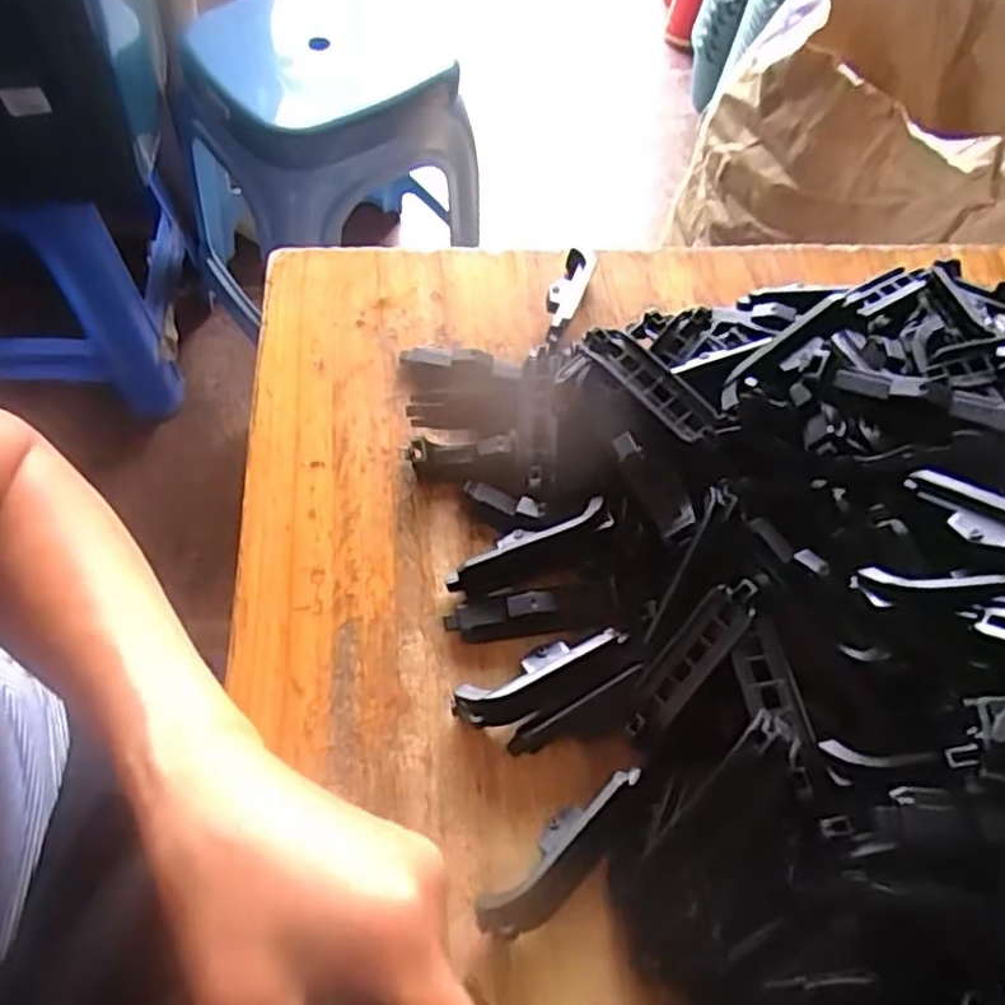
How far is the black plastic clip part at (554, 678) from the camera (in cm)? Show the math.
Opposite edges: (460, 719), (631, 641)
Real size: about 7.3 cm
Size in the image = sqrt((631 - 460)^2 + (719 - 641)^2) = 188 px
Focal length: about 770 px
Depth = focal length * real size / size in the image = 770 * 7.3 / 188 = 29.9 cm
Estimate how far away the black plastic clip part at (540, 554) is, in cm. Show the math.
Opposite edges: (446, 587), (613, 520)
Real size: about 7.5 cm
Size in the image = sqrt((613 - 446)^2 + (587 - 520)^2) = 180 px
Depth = focal length * real size / size in the image = 770 * 7.5 / 180 = 32.1 cm
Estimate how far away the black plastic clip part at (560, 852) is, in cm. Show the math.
Opposite edges: (482, 932), (642, 771)
Real size: about 8.0 cm
Size in the image = sqrt((642 - 482)^2 + (932 - 771)^2) = 227 px
Depth = focal length * real size / size in the image = 770 * 8.0 / 227 = 27.1 cm
